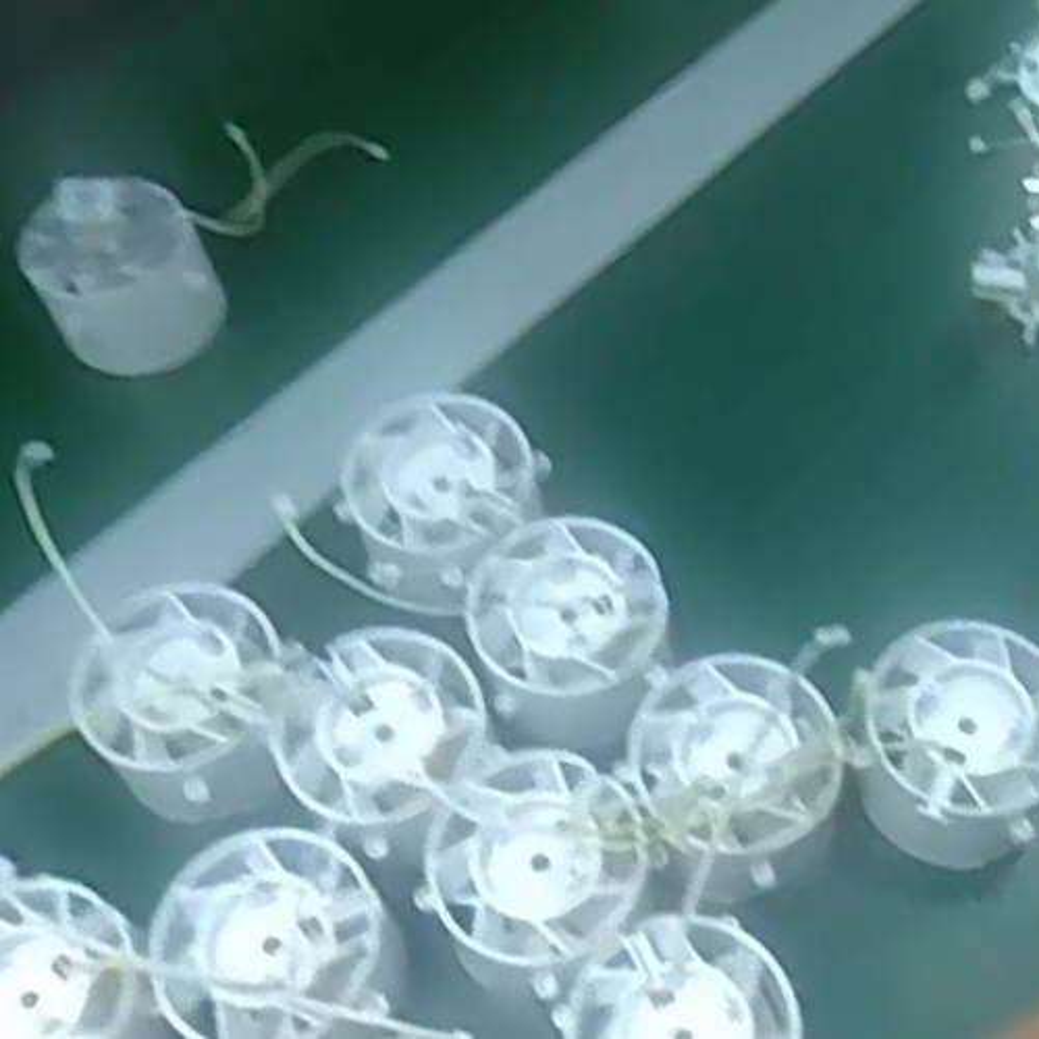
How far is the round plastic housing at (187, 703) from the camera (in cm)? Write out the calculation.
Edges: (174, 584), (174, 822)
Physical size ~ 6.0 cm
Size in pixels = 822 - 584 = 238 px
Focal length ~ 1440 px
Depth = focal length * physical size / size in pixels = 1440 * 6.0 / 238 = 36.3 cm
